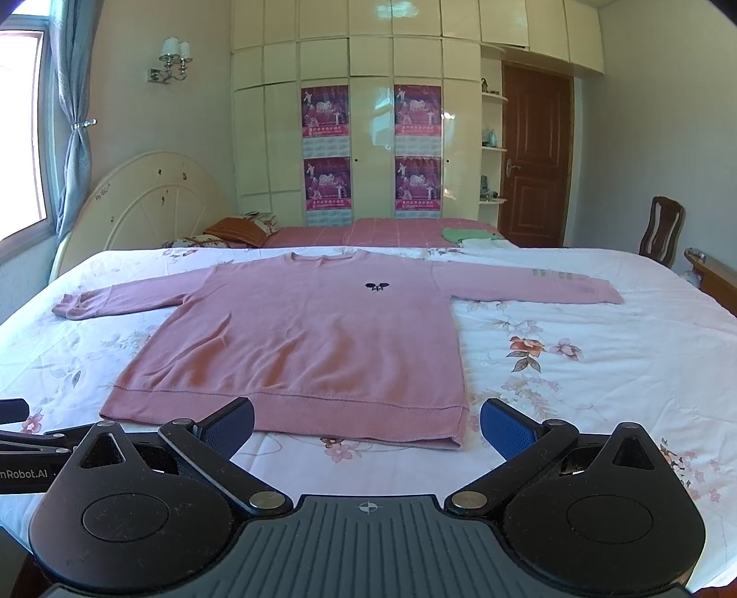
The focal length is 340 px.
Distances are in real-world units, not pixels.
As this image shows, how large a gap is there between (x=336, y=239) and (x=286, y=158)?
1.080m

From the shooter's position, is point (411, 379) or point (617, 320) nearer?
point (411, 379)

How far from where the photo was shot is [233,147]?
7.958 ft

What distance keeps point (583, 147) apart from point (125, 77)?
151.25 inches

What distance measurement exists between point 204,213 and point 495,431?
7.592 feet

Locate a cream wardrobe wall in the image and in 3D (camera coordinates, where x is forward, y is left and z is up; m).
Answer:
(356, 138), at (2.470, 0.106, 1.429)

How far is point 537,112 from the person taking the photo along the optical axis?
104.63 inches

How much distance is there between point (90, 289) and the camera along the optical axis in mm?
648

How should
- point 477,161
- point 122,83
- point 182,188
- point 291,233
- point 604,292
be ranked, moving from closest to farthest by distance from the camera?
point 604,292, point 122,83, point 182,188, point 291,233, point 477,161

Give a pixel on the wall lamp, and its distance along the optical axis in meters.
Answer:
(173, 58), 1.208 meters

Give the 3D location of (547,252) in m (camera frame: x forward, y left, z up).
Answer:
(0.816, -0.469, 0.175)

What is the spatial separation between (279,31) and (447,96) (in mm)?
1477

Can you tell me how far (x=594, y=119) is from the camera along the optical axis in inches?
95.12

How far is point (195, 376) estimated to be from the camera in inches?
15.89

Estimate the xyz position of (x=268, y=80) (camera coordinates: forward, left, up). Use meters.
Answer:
(2.185, 0.812, 1.903)

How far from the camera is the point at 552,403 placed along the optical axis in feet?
1.157

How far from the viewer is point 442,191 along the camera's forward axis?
2.674 metres

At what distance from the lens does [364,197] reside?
105.99 inches

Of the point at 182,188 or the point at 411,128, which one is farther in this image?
the point at 411,128
